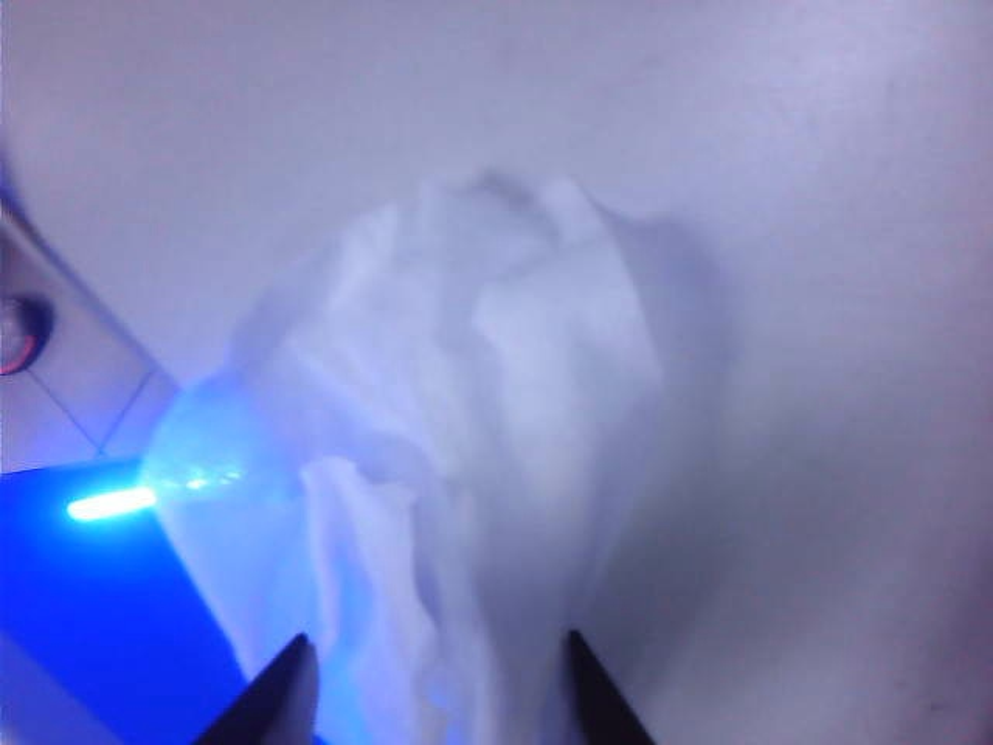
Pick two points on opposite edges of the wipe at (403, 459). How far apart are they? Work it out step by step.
Actual size ~ 8.7 cm
Opposite edges: (148, 457), (655, 462)
Size in pixels = sqrt((655 - 148)**2 + (462 - 457)**2) = 507 px
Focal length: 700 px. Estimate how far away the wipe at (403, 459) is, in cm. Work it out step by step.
Distance from the camera = focal length * actual size / size in pixels = 700 * 8.7 / 507 = 12.0 cm
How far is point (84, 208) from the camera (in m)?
0.162
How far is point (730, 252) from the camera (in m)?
0.121
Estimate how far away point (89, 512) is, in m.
0.183
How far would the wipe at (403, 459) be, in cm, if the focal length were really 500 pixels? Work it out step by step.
Distance from the camera = focal length * actual size / size in pixels = 500 * 8.7 / 507 = 8.6 cm
